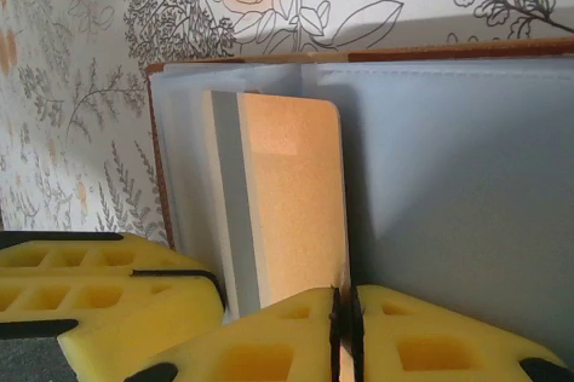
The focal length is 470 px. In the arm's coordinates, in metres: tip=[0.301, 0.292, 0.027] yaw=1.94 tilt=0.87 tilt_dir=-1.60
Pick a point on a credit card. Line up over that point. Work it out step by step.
Credit card: at (294, 191)
Spot straight below the gripper: (392, 285)
Error right in the image ~ -0.013 m
Error up in the image ~ 0.022 m
Image right, in the arm's axes = (cos(yaw), sin(yaw)) = (cos(1.94), sin(1.94)) = (-0.361, 0.933)
Image up, in the arm's axes = (-sin(yaw), cos(yaw)) = (-0.933, -0.361)
Move = error right * image right + error up * image up = -0.013 * (-0.361, 0.933) + 0.022 * (-0.933, -0.361) = (-0.016, -0.020) m
New position = tip + move = (0.301, 0.292) + (-0.016, -0.020) = (0.285, 0.272) m
Length of the move = sqrt((-0.016)**2 + (-0.020)**2) = 0.026 m
Lined up to begin with (within 0.02 m)? 0.026 >= 0.02, so no
